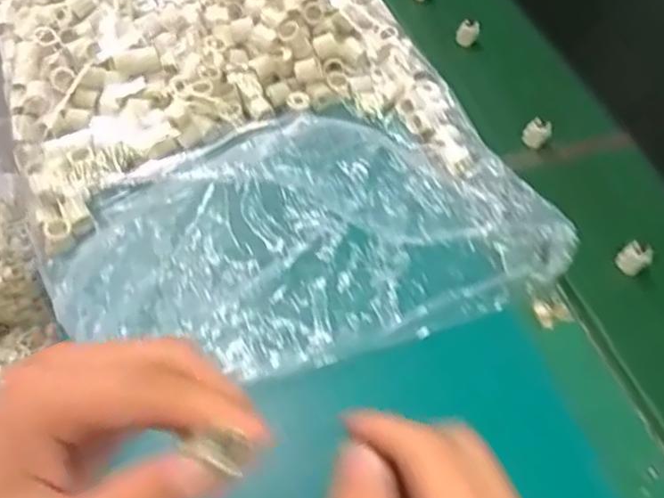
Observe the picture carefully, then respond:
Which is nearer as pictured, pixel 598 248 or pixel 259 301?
pixel 259 301

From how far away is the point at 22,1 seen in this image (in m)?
0.55

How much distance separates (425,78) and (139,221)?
28.3cm

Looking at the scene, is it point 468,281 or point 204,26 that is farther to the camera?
point 204,26

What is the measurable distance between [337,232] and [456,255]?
8.8 centimetres

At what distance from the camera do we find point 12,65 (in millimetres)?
515

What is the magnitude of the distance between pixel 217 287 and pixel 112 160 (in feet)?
0.40

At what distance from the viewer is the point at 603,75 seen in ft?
3.65

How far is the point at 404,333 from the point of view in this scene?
1.544ft

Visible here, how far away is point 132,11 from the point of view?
0.56 metres

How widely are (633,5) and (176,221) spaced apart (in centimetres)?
84.7

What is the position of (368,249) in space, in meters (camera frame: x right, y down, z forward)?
(0.026, 0.000, 0.511)

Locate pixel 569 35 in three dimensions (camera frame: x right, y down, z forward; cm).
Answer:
(36.5, -33.2, 109.0)

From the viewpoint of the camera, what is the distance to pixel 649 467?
44.6 cm

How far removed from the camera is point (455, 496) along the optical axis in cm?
23.1

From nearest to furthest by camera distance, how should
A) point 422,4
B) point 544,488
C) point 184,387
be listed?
1. point 184,387
2. point 544,488
3. point 422,4

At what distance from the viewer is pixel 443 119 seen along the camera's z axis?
577 millimetres

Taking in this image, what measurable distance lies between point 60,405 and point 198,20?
0.42 meters

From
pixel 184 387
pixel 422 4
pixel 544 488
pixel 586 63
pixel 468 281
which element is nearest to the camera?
pixel 184 387

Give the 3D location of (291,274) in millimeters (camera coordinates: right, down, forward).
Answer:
(-30, 18, 490)

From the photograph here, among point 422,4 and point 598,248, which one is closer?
point 598,248

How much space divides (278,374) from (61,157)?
21.8cm

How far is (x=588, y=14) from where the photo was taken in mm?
1068
